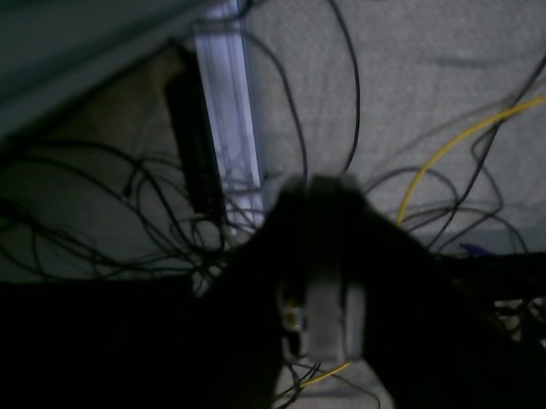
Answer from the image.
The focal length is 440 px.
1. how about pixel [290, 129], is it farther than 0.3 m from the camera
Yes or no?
Yes
